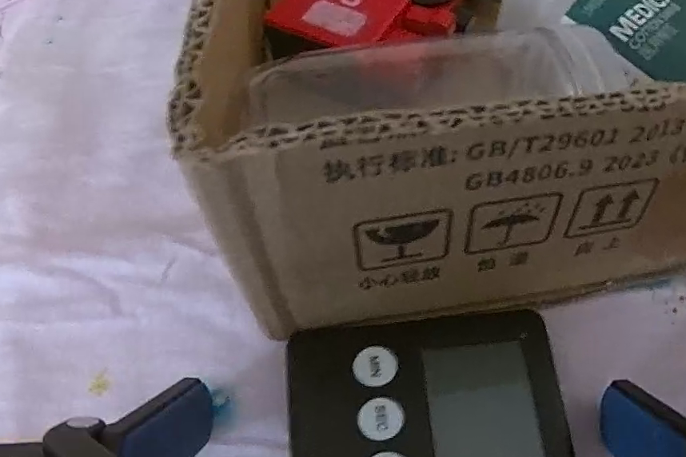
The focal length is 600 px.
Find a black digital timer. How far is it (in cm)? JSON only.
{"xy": [443, 415], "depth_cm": 13.9}
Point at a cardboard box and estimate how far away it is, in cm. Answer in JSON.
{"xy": [380, 214], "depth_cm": 11.4}
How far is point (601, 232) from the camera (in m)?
0.135
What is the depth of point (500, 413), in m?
0.140
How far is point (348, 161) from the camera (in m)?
0.099
